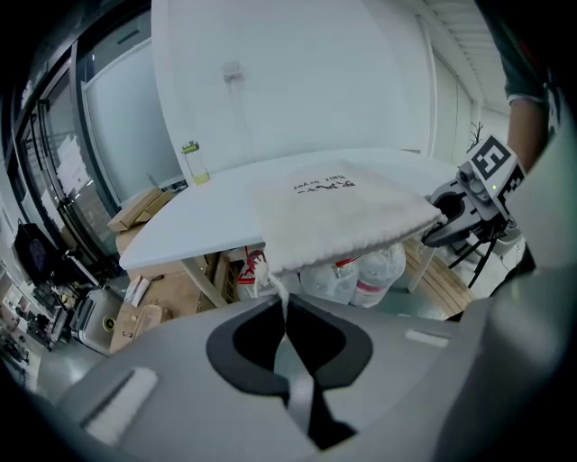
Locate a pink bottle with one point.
I don't see any pink bottle in this image.
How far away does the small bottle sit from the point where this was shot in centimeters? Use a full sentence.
The camera sees the small bottle at a depth of 44.8 cm.
